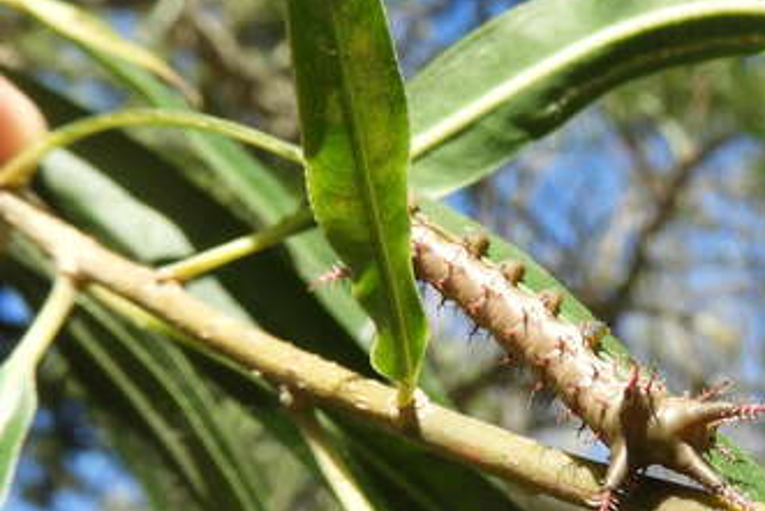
(1) the green stem seen at <236, 248> how wide
Solution: 0.002 metres
(2) Estimate how far from the lens the green stem seen at <236, 248> is.
A) 0.165 metres B) 0.079 metres
Solution: A)
(3) Roughly how long would you say the green stem seen at <236, 248> is?
Solution: 0.014 metres
